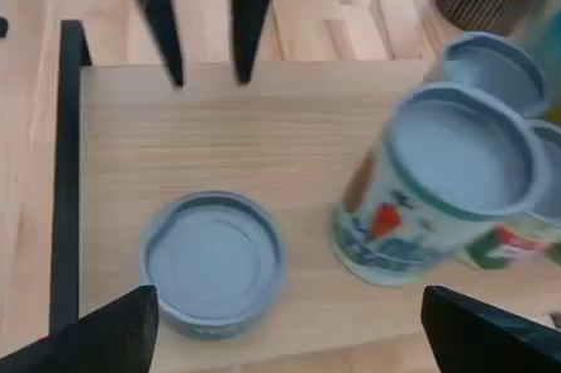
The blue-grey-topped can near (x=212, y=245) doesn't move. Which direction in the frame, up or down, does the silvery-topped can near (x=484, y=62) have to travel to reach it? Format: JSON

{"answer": "down"}

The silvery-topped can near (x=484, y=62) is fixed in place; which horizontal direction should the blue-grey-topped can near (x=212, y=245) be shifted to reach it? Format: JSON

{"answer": "right"}

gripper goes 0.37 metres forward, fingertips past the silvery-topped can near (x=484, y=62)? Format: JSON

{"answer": true}

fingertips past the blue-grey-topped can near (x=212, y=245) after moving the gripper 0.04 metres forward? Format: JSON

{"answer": false}

